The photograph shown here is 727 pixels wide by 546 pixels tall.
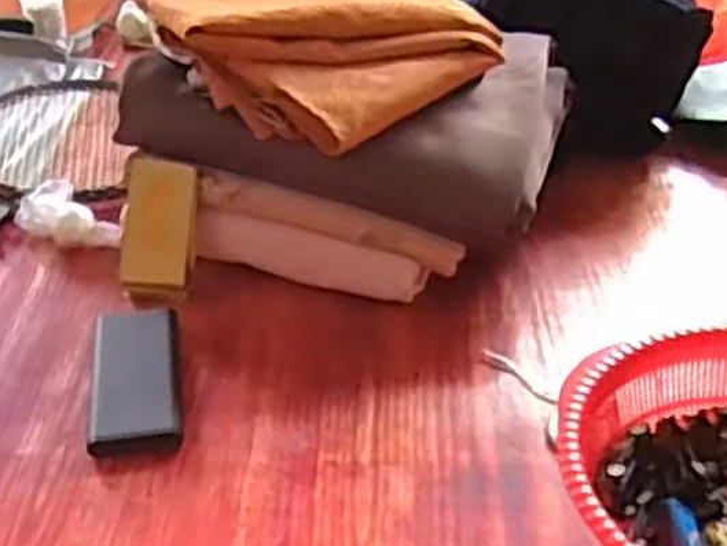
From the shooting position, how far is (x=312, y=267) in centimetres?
82.1

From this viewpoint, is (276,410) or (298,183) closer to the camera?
(276,410)

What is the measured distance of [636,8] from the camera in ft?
3.171

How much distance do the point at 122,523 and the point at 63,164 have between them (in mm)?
490

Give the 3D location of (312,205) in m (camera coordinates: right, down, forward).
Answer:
(-0.040, -0.053, 0.807)

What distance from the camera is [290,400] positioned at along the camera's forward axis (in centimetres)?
72.0

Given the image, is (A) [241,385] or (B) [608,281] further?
(B) [608,281]

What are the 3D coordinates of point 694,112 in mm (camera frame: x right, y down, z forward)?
(325, -158, 1040)

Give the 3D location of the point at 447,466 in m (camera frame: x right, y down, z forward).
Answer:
(0.053, 0.124, 0.665)

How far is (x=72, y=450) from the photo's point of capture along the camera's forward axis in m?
0.673

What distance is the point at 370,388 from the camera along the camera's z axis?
0.734 m

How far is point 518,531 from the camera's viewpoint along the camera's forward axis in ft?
2.033

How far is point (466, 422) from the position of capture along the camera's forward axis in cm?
69.9

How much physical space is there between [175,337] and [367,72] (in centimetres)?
25.1

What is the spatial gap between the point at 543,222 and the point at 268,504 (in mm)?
403

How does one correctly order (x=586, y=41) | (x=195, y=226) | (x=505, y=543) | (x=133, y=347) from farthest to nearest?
(x=586, y=41) > (x=195, y=226) > (x=133, y=347) > (x=505, y=543)

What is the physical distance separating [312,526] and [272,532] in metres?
0.025

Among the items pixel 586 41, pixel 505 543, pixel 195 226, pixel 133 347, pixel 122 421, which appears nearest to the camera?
pixel 505 543

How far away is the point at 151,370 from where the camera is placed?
0.731 meters

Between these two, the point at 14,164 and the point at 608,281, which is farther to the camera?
the point at 14,164

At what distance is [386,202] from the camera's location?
0.781m

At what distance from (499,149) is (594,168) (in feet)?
0.744

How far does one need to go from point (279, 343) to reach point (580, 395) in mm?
261
